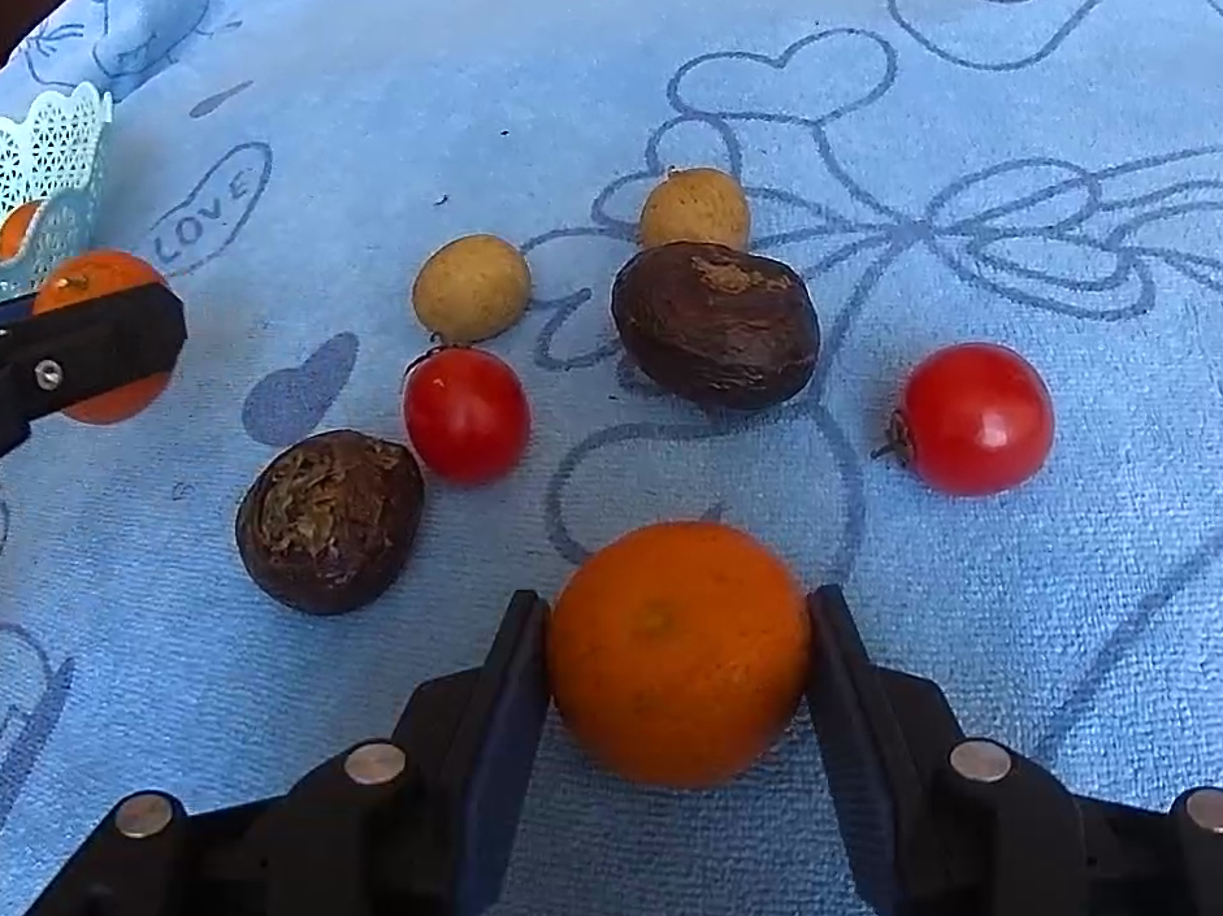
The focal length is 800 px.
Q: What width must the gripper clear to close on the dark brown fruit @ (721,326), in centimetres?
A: Close to 4.2cm.
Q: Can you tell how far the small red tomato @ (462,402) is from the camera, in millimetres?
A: The camera is 149mm from the small red tomato @ (462,402).
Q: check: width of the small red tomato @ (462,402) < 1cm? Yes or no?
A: No
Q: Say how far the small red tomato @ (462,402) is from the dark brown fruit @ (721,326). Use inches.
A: Approximately 2.0in.
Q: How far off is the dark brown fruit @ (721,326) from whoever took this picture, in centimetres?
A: 14.8cm.
